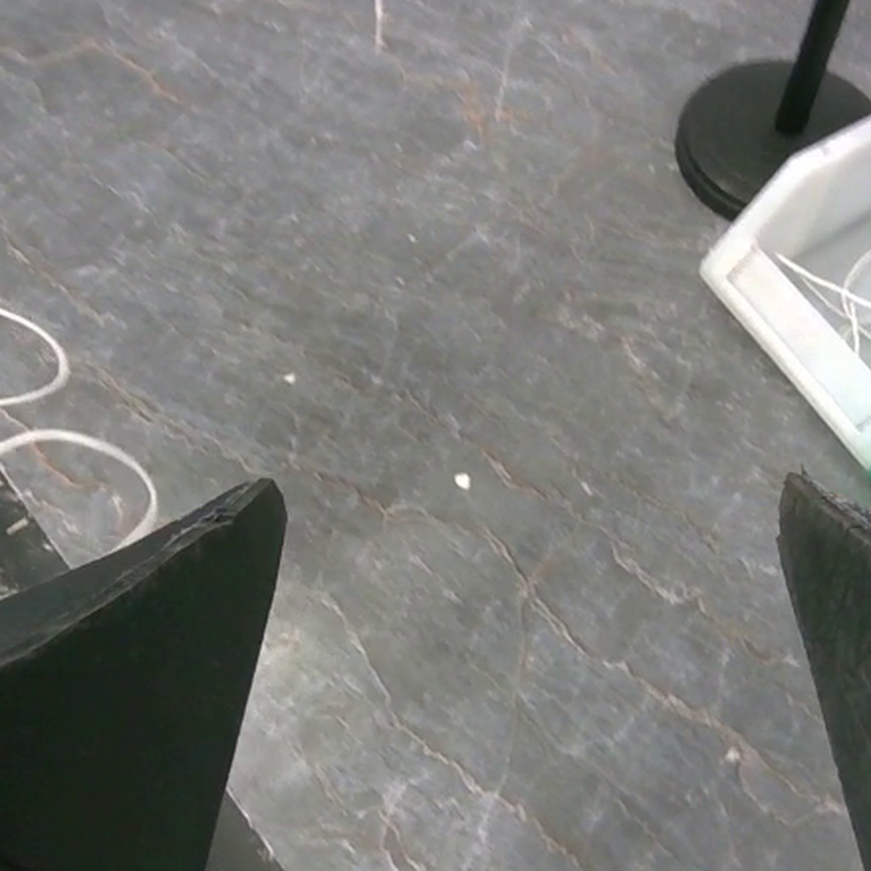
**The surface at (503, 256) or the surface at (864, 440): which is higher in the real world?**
The surface at (864, 440).

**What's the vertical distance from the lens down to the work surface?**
0.362 meters.

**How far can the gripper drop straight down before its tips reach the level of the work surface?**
0.220 meters.

